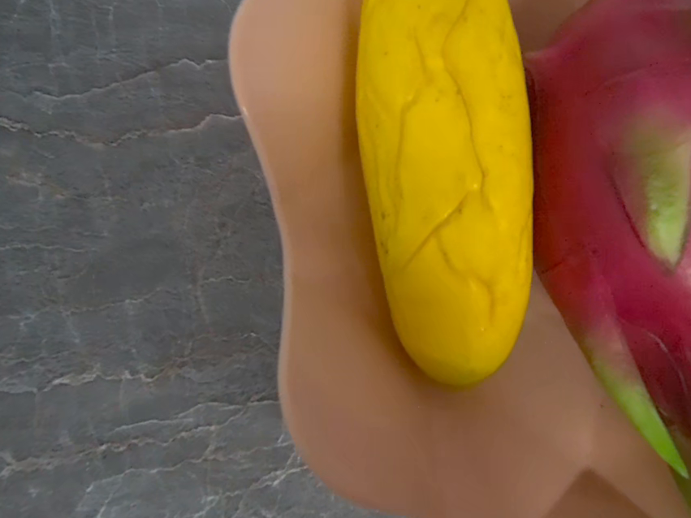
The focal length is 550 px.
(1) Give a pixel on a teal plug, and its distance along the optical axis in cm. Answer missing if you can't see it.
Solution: missing
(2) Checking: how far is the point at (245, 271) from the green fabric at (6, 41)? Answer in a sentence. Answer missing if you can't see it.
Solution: missing
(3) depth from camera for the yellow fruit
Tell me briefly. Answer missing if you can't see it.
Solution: Looks like 13.7 cm.
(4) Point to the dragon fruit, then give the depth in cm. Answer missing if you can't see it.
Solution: (674, 186), 11.8 cm
